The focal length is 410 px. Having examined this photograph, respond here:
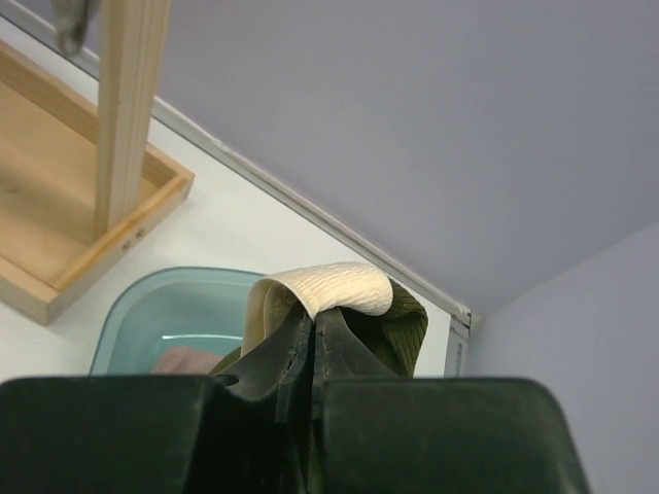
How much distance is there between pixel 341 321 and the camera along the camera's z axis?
112 millimetres

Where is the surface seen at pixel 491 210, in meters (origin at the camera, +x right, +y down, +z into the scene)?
(0.241, -0.060, 0.611)

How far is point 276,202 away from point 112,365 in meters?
0.364

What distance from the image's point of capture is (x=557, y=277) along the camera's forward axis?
0.635 meters

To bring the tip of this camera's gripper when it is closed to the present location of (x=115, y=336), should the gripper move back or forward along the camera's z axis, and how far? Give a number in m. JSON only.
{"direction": "forward", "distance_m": 0.217}

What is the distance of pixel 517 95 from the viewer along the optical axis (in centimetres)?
49.2

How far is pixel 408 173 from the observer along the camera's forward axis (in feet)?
2.005

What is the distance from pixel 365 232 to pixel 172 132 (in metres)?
0.354

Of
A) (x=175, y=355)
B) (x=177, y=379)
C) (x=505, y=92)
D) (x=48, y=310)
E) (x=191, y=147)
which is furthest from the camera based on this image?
(x=191, y=147)

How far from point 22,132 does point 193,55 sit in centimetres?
24.4

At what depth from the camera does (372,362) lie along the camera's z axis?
0.084 meters

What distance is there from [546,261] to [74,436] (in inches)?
28.04

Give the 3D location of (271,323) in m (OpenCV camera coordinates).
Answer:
(-0.021, 0.026, 0.143)

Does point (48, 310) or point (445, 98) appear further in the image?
point (445, 98)

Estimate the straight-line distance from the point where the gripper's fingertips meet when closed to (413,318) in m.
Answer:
0.037

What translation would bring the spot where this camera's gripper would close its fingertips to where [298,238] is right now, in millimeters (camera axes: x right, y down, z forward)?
(-47, -38, 489)

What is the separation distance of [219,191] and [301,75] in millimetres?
205

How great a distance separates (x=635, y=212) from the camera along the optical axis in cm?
54.5

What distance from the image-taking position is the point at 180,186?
0.520 metres

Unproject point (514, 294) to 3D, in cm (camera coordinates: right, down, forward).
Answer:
(32.0, 7.9, 70.9)

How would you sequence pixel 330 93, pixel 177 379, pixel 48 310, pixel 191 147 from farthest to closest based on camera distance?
pixel 191 147
pixel 330 93
pixel 48 310
pixel 177 379

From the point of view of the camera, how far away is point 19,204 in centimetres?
45.0

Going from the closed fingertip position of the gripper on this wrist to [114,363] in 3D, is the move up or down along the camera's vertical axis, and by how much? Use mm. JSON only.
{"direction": "down", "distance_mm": 83}

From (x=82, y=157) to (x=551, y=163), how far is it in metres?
0.613

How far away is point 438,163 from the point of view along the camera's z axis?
58.6 centimetres

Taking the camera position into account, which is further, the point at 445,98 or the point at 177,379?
the point at 445,98

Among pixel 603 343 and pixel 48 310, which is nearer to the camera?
pixel 48 310
